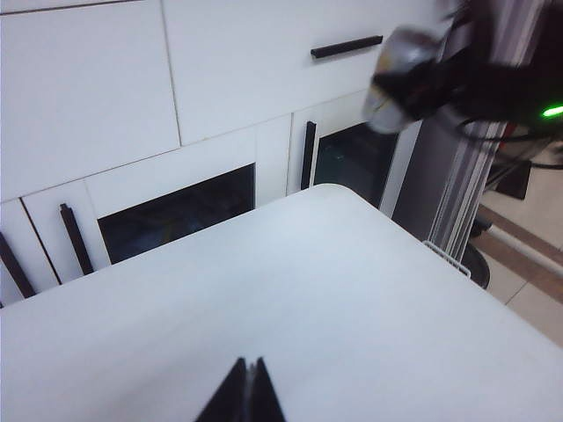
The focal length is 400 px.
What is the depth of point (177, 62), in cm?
48.3
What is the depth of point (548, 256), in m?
1.729
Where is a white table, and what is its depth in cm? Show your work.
Position in the image: (308, 291)
Endpoints: (18, 303), (500, 303)
Apparent size = 500 − 18 = 482 px
Actual size ≈ 60.9 cm
Distance = focal length × actual size ÷ apparent size = 400 × 60.9 ÷ 482 = 50.5 cm
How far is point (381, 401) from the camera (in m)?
0.422
